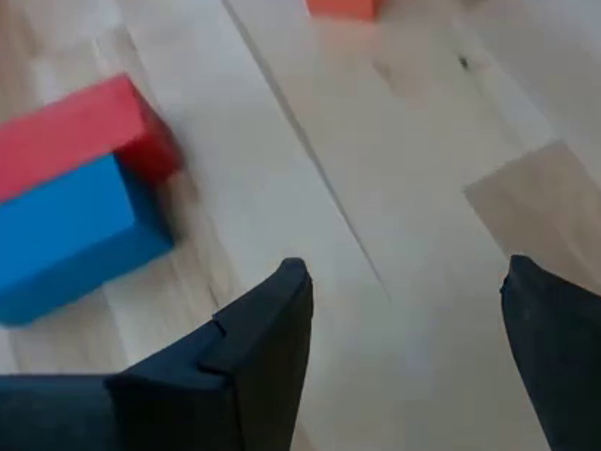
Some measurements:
### What direction, left or right, puts the gripper in line with the blue block at (45, 249)?
left

### Horizontal alignment with the red block at (58, 138) requires moving which way, left or right?
left

### Compute the up-down displacement of the red block at (58, 138) from the gripper's pointing axis in the gripper's frame. Report lengths in millimeters. Positive means up.
22

### Is the gripper going to be short of the red block at (58, 138) even after moving 20mm in the direction it points?
Yes

### gripper pushed 43mm where it points... still short of the blue block at (45, 249)?
No

